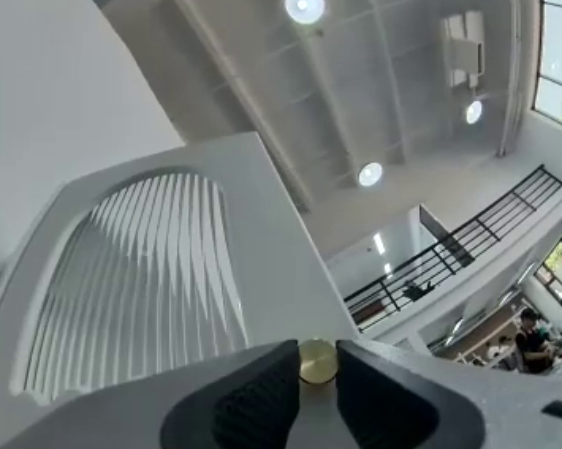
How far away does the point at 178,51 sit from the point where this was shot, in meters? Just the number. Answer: 3.39
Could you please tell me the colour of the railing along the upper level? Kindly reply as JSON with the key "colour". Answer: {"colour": "black"}
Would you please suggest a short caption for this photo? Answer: Gripper at a brass knob indoors
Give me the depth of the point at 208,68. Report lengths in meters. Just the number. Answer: 3.69
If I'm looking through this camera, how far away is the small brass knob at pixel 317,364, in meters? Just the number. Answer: 0.10
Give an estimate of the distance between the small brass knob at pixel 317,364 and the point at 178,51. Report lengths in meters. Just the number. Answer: 4.75
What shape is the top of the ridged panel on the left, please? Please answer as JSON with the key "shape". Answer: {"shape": "arched"}
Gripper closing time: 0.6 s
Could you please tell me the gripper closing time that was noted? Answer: The gripper closing time is 0.6 s.
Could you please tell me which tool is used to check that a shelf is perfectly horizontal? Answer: A spirit level
